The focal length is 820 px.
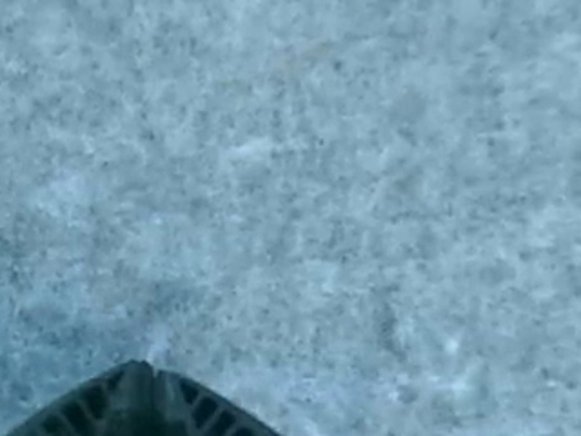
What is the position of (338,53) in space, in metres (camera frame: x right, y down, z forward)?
(0.009, -0.030, 0.150)

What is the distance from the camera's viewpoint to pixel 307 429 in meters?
0.14

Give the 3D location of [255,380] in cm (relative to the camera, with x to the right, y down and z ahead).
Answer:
(-0.6, 2.8, 13.8)

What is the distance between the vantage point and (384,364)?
13.9 centimetres

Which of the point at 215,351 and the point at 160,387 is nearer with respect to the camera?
the point at 160,387

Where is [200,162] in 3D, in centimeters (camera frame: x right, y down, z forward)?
(-1.6, -1.0, 14.6)

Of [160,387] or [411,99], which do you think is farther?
[411,99]

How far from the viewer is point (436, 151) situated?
0.480ft

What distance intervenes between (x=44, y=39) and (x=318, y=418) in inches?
3.36

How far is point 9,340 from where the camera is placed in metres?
0.14

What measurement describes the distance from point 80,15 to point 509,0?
0.08 metres

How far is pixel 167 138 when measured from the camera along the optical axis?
0.15 m

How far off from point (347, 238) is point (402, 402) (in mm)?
29

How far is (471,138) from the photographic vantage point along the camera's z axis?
0.15 metres

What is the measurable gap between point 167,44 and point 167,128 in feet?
0.05

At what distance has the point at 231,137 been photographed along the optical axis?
14.7 cm

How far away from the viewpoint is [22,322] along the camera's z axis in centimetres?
14.0

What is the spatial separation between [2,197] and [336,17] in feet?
0.23

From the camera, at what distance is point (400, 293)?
0.14 m

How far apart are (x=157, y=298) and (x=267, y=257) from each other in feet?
0.07

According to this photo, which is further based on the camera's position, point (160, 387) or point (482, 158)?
point (482, 158)
